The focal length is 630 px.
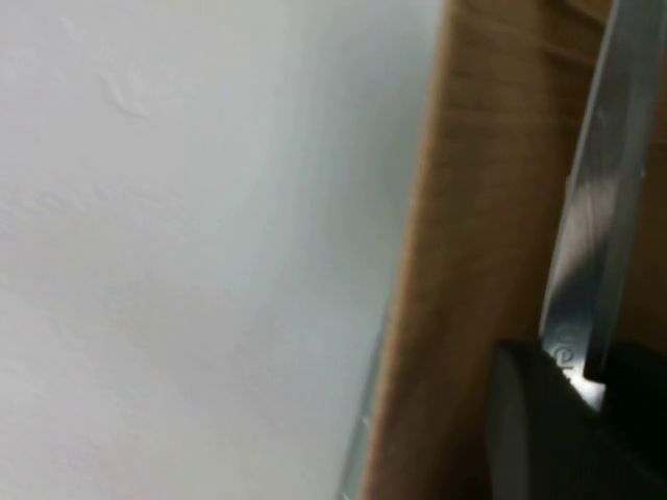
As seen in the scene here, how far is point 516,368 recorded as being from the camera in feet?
0.33

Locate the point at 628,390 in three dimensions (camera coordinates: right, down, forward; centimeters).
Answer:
(4.8, 2.0, 10.3)

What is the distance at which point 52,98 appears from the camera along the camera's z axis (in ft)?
0.63

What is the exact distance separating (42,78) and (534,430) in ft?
0.57

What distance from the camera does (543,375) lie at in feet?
0.31

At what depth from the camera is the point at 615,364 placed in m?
0.11

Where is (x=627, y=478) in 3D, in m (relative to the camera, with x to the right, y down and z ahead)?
(0.031, 0.023, 0.067)

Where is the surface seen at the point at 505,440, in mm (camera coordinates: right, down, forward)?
(28, 28, 101)

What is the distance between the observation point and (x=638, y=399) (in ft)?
0.33

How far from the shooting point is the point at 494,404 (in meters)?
0.12

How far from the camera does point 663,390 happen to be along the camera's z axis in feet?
0.31

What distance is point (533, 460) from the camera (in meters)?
0.07

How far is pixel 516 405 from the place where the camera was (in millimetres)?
92
